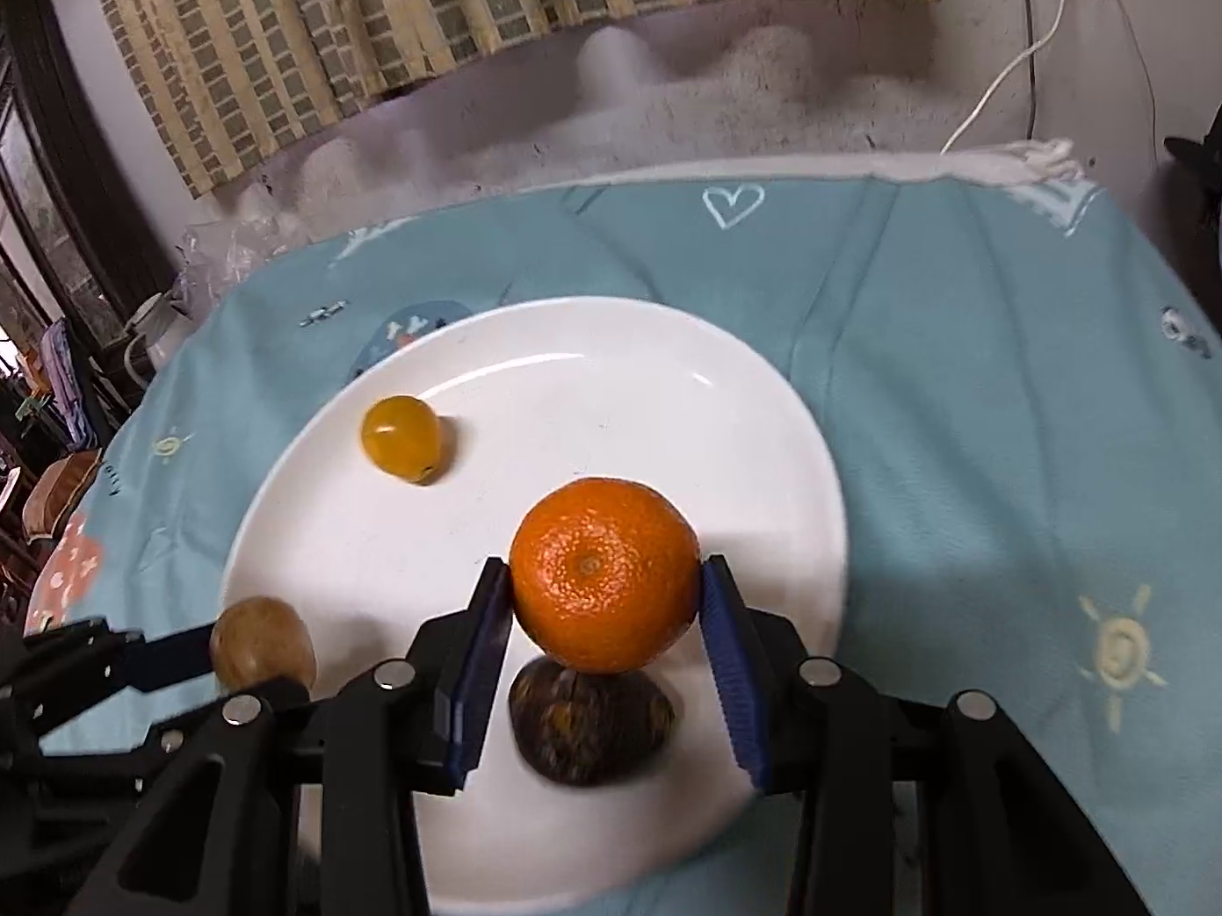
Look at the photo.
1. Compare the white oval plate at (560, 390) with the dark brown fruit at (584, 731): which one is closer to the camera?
the dark brown fruit
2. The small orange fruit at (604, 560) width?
4.0 centimeters
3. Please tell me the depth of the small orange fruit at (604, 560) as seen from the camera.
10.8 centimeters
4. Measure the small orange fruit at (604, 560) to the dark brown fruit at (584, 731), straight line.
5.9 centimeters
